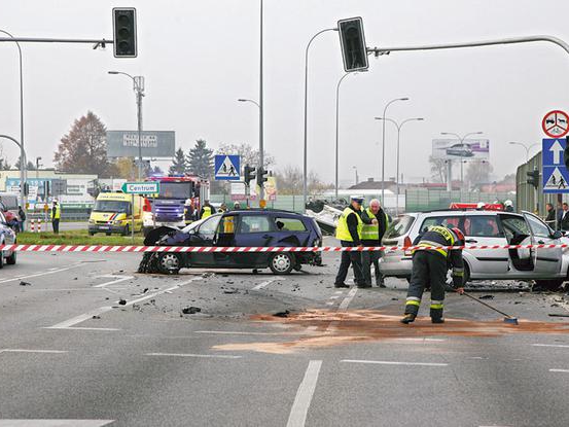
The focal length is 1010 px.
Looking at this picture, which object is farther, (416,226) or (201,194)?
(201,194)

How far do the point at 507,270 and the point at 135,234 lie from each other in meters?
37.4

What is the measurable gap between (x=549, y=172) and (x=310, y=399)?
55.6 feet

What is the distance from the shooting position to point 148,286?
19.3 metres

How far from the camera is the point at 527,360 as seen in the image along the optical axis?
986cm

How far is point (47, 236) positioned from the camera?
4298cm

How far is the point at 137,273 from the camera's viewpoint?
76.7 feet

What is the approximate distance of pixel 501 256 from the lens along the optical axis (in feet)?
61.3

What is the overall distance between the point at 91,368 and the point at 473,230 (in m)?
11.3

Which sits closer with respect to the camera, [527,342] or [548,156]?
[527,342]

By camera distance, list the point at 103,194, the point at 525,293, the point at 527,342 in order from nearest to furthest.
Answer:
the point at 527,342
the point at 525,293
the point at 103,194

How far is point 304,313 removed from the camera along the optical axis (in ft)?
47.7

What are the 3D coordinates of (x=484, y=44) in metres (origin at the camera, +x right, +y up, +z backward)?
(4.29, 3.63, -21.84)

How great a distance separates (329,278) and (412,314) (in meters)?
9.57

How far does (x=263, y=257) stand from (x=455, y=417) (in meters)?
16.5

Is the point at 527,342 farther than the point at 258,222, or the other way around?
the point at 258,222

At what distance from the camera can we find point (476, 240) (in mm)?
18833

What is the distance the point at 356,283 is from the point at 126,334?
9248 millimetres

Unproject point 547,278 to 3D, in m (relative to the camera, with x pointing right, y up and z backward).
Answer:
(4.91, -1.21, -18.93)

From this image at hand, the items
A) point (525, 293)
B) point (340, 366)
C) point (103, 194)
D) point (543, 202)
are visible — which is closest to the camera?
point (340, 366)

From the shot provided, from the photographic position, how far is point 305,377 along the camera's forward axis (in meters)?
8.59

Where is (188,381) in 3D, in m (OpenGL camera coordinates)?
(-0.79, -1.39, -8.41)

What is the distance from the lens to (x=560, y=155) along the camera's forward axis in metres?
23.3
